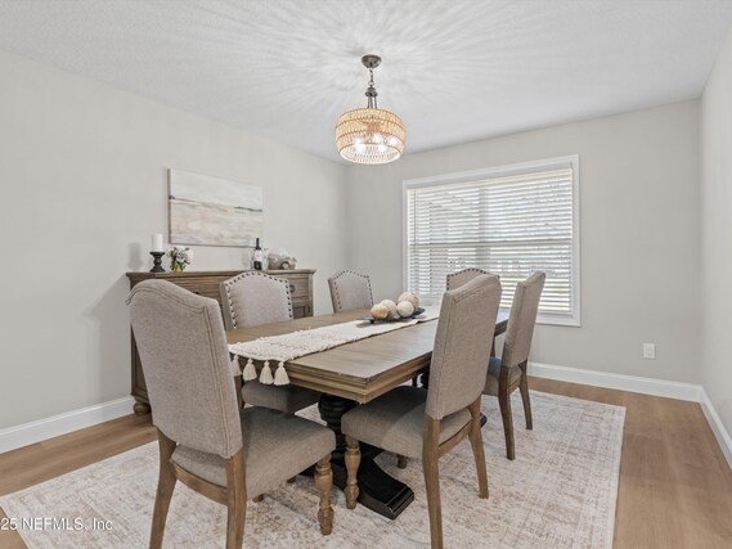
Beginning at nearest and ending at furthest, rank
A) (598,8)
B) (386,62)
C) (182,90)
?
1. (598,8)
2. (386,62)
3. (182,90)

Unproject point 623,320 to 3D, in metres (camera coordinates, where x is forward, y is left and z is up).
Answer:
(3.34, -2.26, -0.40)

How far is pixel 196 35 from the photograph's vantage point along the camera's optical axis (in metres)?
2.28

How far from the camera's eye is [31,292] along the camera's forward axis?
2610 millimetres

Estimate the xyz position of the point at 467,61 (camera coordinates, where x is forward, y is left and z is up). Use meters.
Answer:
(2.51, -0.66, 1.38)

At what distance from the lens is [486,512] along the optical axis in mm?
1728

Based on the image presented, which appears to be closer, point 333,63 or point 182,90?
point 333,63

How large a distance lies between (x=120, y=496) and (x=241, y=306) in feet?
3.61

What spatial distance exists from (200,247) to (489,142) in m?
3.01

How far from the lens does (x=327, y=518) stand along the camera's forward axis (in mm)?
1611

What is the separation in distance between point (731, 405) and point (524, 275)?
195 cm

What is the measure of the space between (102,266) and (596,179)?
4091 mm

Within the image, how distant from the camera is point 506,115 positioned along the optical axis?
3391mm

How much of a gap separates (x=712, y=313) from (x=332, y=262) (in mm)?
3639

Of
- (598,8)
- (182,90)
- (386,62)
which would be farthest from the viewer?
(182,90)

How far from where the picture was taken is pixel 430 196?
4.52 metres

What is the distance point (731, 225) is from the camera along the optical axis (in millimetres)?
2138

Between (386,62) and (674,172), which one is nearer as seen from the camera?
(386,62)

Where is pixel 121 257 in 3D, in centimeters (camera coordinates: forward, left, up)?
(303, 183, 13)

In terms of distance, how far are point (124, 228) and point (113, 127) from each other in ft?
2.42

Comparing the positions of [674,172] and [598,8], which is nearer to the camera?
[598,8]

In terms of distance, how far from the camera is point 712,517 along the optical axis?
1.66m

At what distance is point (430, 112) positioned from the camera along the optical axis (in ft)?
11.0
